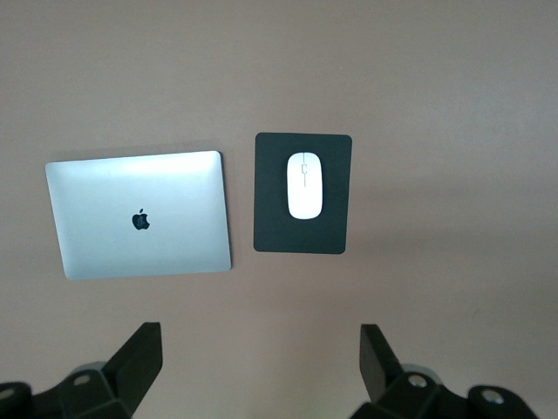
### Are my finger tips less than 0.2 m off from the white oval mouse at (x=304, y=185)?
No

